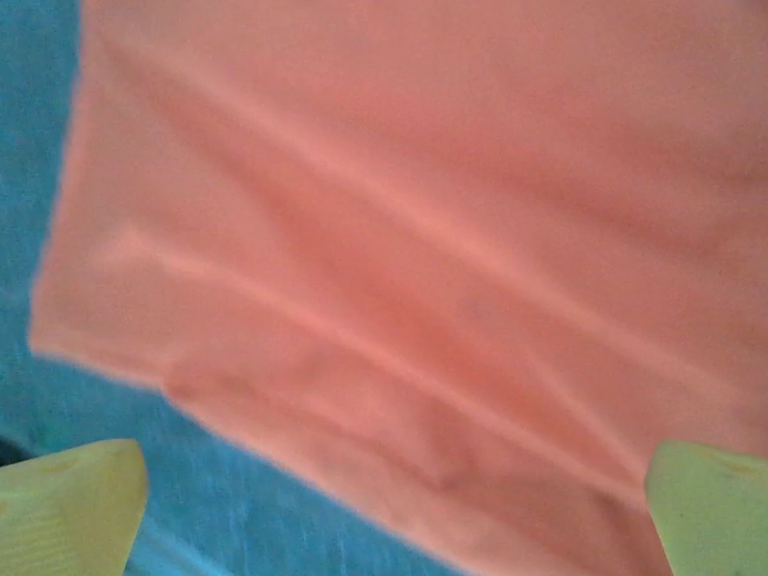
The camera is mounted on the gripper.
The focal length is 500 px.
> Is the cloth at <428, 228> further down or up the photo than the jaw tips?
Up
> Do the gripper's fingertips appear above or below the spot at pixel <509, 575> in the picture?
Above
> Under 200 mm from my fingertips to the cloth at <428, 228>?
Yes
